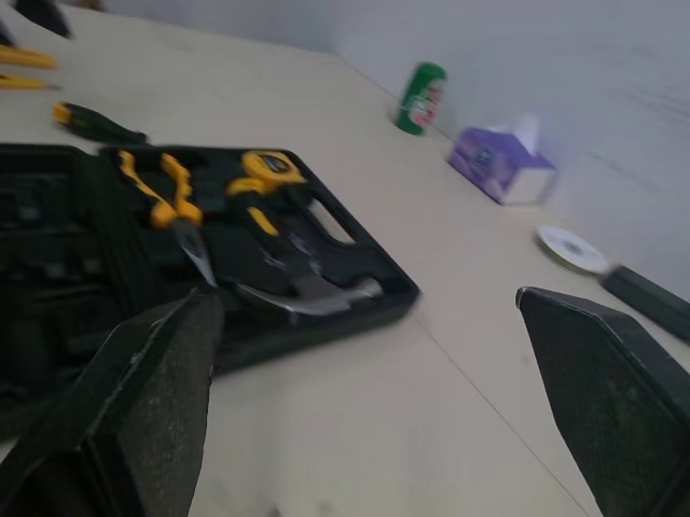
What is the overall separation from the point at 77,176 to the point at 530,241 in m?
0.482

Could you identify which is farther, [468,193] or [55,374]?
[468,193]

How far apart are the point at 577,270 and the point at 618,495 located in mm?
497

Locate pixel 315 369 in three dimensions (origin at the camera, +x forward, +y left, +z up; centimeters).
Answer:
(26.9, 1.9, -7.1)

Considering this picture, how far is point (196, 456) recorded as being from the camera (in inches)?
3.13

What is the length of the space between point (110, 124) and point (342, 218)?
0.238 meters

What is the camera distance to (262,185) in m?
0.378

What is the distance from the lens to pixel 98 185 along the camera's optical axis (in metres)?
0.305

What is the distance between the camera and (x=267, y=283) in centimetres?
28.5

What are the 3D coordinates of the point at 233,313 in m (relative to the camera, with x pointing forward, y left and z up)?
(0.260, 0.069, -0.035)

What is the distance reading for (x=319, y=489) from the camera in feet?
0.697

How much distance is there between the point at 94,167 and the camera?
0.319m

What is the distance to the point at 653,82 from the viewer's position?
519 mm

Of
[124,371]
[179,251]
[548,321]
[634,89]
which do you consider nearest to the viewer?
[124,371]

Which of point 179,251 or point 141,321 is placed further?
point 179,251

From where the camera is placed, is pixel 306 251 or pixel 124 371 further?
pixel 306 251

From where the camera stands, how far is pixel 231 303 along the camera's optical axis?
0.261 metres

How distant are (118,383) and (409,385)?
9.63 inches

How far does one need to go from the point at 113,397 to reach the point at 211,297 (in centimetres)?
3.9

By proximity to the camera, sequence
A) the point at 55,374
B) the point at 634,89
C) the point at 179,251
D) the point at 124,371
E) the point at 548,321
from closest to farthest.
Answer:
the point at 124,371
the point at 548,321
the point at 55,374
the point at 179,251
the point at 634,89

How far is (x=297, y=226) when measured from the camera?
34.7cm

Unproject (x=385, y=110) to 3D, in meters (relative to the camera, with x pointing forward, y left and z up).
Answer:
(0.756, -0.071, 0.262)

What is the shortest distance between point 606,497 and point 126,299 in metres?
0.239
